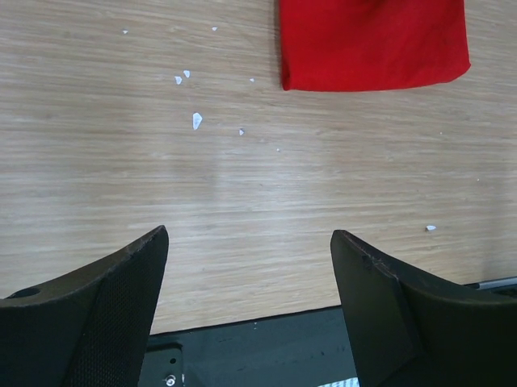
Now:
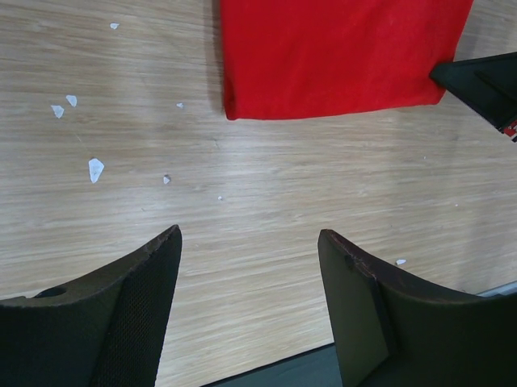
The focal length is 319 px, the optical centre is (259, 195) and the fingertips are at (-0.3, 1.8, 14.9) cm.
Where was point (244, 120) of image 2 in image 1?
[295, 91]
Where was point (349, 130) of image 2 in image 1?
[373, 105]
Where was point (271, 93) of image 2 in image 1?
[314, 71]
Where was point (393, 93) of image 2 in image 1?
[406, 76]
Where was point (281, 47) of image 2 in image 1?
[320, 40]
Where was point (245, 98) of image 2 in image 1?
[296, 73]
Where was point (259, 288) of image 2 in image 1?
[308, 231]
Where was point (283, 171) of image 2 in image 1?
[323, 133]
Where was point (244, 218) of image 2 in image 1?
[295, 168]
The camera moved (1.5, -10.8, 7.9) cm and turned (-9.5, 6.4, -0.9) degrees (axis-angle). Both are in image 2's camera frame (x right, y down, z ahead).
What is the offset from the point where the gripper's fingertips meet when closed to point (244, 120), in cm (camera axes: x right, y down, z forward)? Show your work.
Match in image 1: (295, 91)
Lens distortion: small
Corrected for the turn = (295, 91) rotated by (9.5, -6.4, 0.9) degrees = (263, 30)
Disparity in y = 30 − 120 = -90 px
Pixels from centre = 30 − 195 = -165 px
Depth = (focal length × move down − pixels from centre × move ahead) ÷ disparity = (319 × (-10.8) − (-165) × 7.9) ÷ (-90) = (-3445.2 − (-1303.5)) ÷ (-90) = -2141.7 ÷ (-90) = 23.8 cm
Right of the camera = (x − centre x) × depth ÷ focal length = (244 − 259) × 23.8 ÷ 319 = -1.1 cm
Down from the camera = (y − centre y) × depth ÷ focal length = (120 − 195) × 23.8 ÷ 319 = -5.6 cm
Offset = (right, down, depth) − fingertips = (-1.1, -5.6, 23.8) − (-0.3, 1.8, 14.9) = (-0.8, -7.4, 8.9) cm
Between the fingers? no
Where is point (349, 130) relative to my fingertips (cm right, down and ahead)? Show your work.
Match in image 1: (373, 105)
Lens distortion: small
Corrected for the turn = (373, 105) rotated by (9.5, -6.4, 0.9) degrees = (342, 50)
Disparity in y = 50 − 130 = -80 px
Pixels from centre = 50 − 195 = -145 px
Depth = (focal length × move down − pixels from centre × move ahead) ÷ disparity = (319 × (-10.8) − (-145) × 7.9) ÷ (-80) = (-3445.2 − (-1145.5)) ÷ (-80) = -2299.7 ÷ (-80) = 28.7 cm
Right of the camera = (x − centre x) × depth ÷ focal length = (349 − 259) × 28.7 ÷ 319 = 8.1 cm
Down from the camera = (y − centre y) × depth ÷ focal length = (130 − 195) × 28.7 ÷ 319 = -5.8 cm
Offset = (right, down, depth) − fingertips = (8.1, -5.8, 28.7) − (-0.3, 1.8, 14.9) = (8.4, -7.6, 13.8) cm
Between the fingers? no
